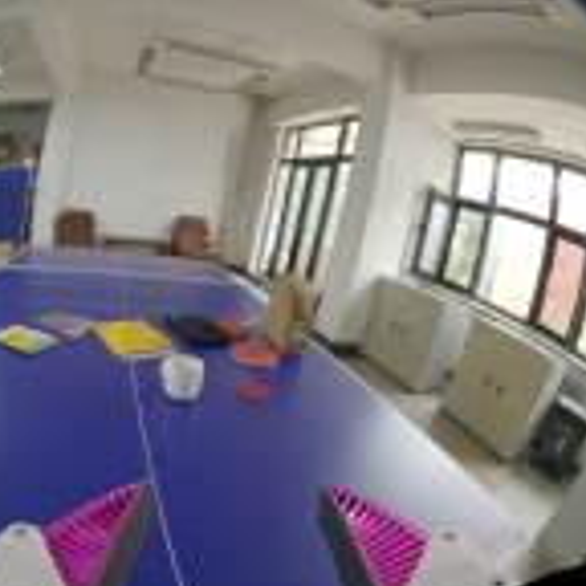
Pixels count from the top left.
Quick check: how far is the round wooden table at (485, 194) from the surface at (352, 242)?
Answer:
round wooden table not found
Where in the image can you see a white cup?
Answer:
(185, 376)
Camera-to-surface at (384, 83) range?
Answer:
3290 millimetres
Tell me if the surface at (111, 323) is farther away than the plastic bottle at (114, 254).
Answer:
no plastic bottle visible
